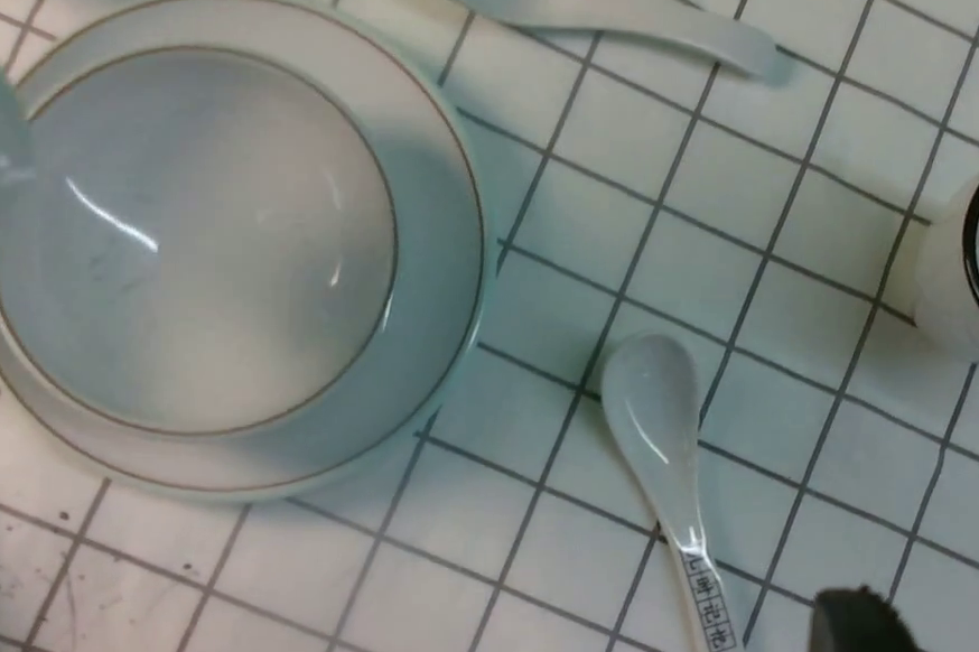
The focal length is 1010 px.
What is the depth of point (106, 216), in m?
0.339
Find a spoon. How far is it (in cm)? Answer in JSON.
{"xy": [650, 387], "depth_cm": 36.7}
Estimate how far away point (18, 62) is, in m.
0.364
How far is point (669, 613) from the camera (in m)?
0.381
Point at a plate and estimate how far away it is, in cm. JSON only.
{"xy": [267, 462], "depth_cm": 34.8}
